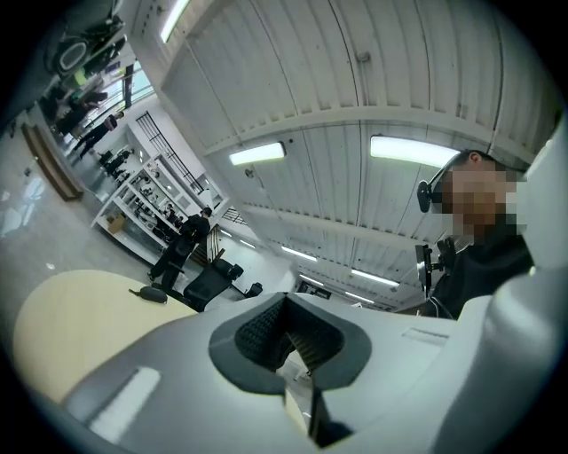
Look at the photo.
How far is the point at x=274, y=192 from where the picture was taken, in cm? 302 cm.
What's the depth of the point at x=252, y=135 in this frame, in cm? 176 cm.
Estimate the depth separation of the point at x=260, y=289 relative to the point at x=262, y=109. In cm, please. 398 cm.
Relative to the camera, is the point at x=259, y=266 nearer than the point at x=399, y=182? No.
